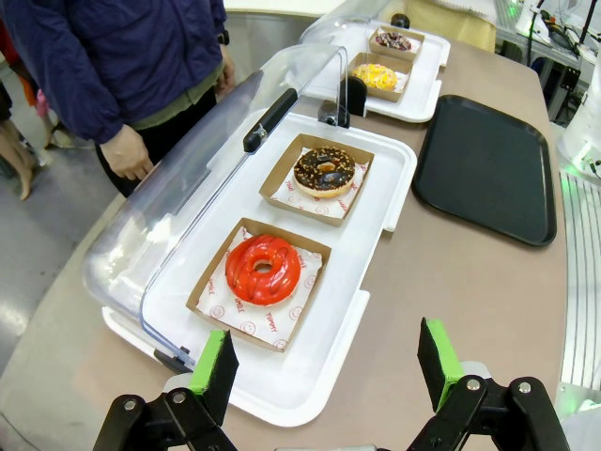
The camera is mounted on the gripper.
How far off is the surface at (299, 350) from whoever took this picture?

15.0 inches

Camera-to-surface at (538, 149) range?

22.8 inches

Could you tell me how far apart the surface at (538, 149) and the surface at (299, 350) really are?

24.5 inches

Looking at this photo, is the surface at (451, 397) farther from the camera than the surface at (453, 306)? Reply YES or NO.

NO

